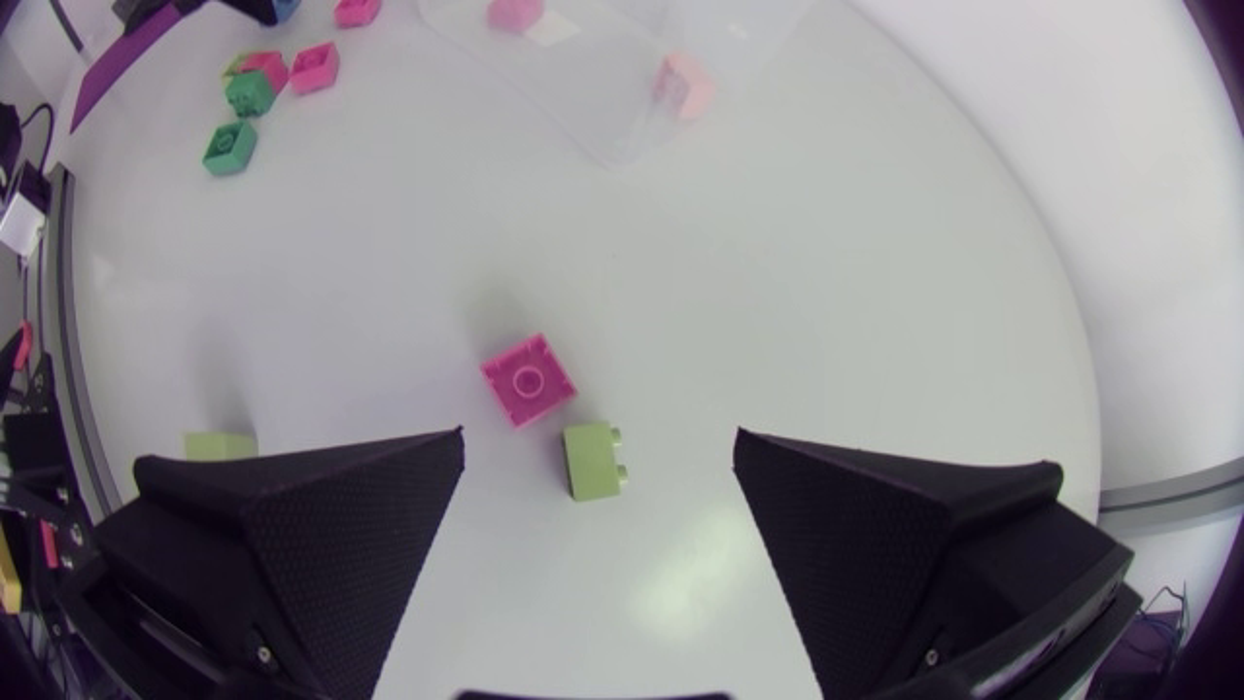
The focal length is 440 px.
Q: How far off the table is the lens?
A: About 21.0 centimeters
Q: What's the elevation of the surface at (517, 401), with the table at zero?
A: About 1.9 centimeters
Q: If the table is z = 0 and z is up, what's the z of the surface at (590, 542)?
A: About 0.0 centimeters
